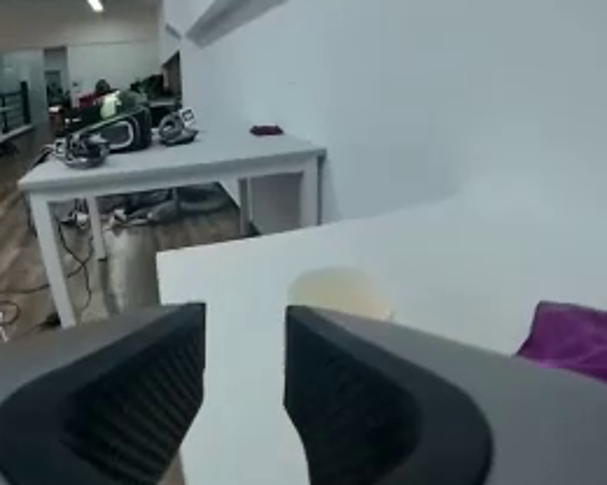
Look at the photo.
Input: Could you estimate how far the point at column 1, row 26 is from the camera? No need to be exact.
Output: 2.99 m.
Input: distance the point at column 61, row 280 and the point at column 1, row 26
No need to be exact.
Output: 4.72 m.
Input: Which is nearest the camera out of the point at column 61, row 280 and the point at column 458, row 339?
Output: The point at column 458, row 339.
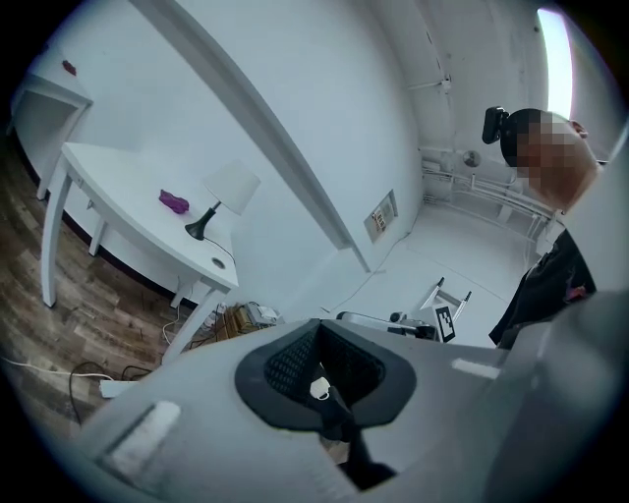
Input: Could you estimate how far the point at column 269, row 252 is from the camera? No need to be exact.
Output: 1.17 m.
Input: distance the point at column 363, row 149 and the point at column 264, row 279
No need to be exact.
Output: 1.39 m.
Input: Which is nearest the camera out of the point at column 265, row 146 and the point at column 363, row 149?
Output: The point at column 265, row 146.
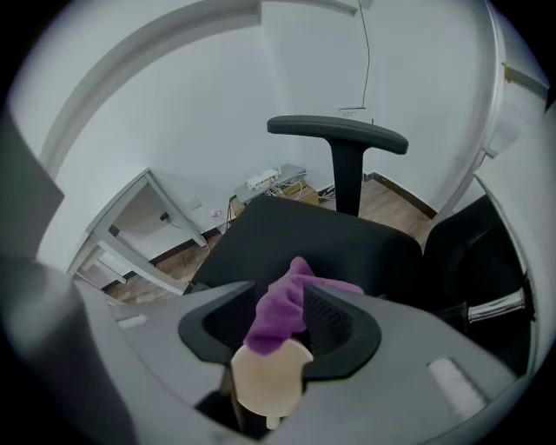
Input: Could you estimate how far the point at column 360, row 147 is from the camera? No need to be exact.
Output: 0.18 m.
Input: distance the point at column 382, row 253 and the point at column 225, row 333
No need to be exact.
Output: 0.26 m.
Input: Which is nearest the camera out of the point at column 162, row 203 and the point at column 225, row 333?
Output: The point at column 225, row 333.
